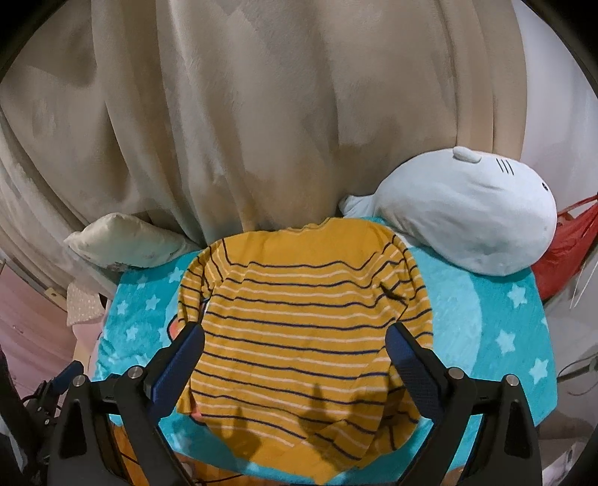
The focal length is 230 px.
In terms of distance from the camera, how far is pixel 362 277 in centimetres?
38.4

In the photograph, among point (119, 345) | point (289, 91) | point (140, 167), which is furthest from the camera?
point (119, 345)

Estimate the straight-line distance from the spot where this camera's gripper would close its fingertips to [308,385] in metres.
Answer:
0.245

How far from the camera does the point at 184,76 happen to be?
26.2 cm

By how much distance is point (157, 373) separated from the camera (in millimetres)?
70

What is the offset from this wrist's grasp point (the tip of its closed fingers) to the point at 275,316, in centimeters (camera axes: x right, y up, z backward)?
(-3.7, -7.1, -27.0)

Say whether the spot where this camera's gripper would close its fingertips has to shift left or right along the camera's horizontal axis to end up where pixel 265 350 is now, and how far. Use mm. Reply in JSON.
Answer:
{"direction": "left", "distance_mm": 53}

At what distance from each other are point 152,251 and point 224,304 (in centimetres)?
26.5

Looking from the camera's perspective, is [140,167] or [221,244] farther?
[221,244]

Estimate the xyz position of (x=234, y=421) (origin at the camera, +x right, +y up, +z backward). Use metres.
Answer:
(-0.100, -0.270, -0.293)

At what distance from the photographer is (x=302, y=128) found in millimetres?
347

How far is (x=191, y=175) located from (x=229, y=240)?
190mm

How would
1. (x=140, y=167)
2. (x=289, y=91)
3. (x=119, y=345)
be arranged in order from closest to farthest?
1. (x=289, y=91)
2. (x=140, y=167)
3. (x=119, y=345)

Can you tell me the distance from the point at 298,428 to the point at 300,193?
44.0 centimetres

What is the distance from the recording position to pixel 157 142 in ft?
1.117

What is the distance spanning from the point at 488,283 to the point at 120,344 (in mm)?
888

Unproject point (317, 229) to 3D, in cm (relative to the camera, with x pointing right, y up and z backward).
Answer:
(4.7, 5.7, -49.0)

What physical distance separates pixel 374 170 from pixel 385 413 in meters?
0.439

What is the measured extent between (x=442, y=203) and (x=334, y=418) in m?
0.367

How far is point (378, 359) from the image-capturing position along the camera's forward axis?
27.5cm

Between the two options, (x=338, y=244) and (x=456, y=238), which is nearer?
(x=456, y=238)

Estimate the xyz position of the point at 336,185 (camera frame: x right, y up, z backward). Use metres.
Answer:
(0.087, 0.152, -0.471)

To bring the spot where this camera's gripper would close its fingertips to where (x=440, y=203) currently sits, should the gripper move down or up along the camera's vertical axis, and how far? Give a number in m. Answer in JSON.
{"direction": "up", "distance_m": 0.121}

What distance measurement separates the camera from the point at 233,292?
45.2 centimetres

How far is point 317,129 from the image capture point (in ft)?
1.147

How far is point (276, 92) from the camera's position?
0.967 ft

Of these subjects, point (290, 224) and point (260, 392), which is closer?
point (260, 392)
